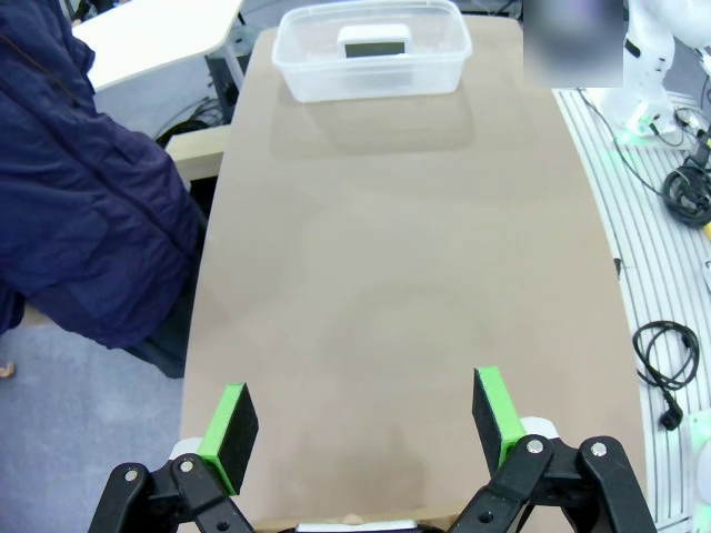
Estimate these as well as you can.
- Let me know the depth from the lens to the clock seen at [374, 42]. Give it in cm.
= 65.6
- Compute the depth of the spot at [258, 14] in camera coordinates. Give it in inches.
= 90.6
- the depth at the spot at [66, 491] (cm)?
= 122.5
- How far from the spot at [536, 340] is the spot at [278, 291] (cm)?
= 33.9
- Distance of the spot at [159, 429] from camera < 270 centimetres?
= Yes.
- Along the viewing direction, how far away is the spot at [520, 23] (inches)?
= 29.6
